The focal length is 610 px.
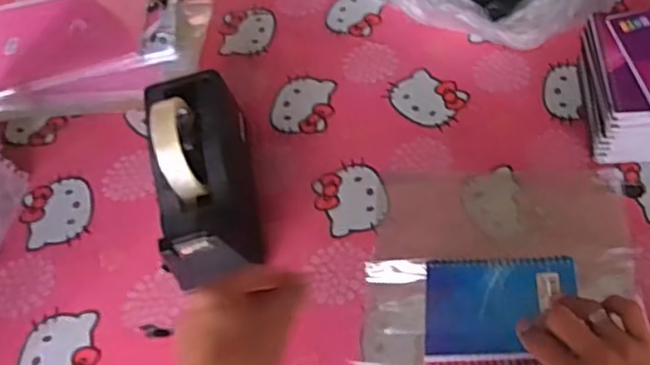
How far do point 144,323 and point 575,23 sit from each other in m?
0.567

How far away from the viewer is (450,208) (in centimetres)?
64.1

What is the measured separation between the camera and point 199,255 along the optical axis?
59.8 cm

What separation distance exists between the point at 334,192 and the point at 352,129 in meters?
0.084

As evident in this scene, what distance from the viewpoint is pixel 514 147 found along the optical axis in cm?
65.2

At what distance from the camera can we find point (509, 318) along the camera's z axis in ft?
1.701

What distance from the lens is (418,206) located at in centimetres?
65.1

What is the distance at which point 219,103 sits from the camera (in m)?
0.672

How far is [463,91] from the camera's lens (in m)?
0.702

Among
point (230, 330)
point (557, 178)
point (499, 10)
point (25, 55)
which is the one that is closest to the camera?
point (230, 330)

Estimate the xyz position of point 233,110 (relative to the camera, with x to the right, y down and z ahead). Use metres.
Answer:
(-0.096, -0.083, 0.714)

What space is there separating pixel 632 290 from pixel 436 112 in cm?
29.0

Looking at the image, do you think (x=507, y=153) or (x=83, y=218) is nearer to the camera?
(x=507, y=153)

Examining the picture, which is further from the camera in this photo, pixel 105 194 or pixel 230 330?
pixel 105 194

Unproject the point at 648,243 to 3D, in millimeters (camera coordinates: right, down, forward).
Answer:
(320, 63, 564)

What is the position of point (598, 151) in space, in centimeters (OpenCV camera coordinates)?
(28.8, -3.0, 60.0)

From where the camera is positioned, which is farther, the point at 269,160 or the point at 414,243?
the point at 269,160

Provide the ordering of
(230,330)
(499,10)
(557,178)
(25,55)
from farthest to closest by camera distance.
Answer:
(25,55)
(499,10)
(557,178)
(230,330)

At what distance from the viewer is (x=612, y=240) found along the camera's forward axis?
0.575m

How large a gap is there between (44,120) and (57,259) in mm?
195

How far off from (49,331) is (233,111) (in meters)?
0.270

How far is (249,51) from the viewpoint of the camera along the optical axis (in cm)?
81.5

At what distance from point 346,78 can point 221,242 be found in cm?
27.1
